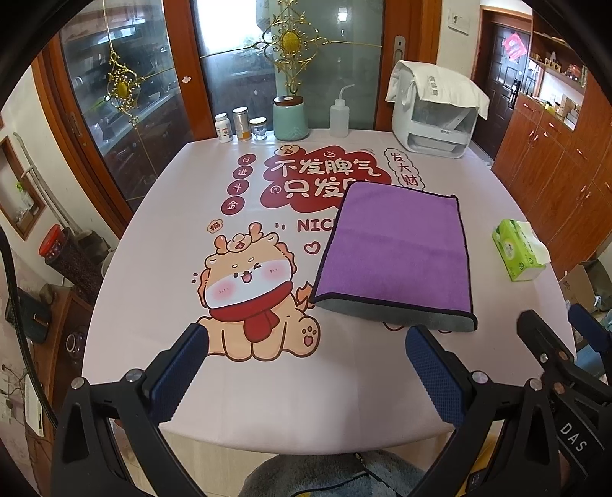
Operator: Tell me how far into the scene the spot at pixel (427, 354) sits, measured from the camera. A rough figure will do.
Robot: 9 cm
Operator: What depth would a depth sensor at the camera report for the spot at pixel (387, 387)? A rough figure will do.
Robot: 29 cm
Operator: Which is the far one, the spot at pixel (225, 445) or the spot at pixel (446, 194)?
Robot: The spot at pixel (446, 194)
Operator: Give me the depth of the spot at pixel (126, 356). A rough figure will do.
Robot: 31 cm
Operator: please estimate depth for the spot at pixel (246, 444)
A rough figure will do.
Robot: 24 cm
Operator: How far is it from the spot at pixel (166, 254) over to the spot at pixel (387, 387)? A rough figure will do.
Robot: 48 cm
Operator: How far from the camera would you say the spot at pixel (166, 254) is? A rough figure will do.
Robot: 44 cm
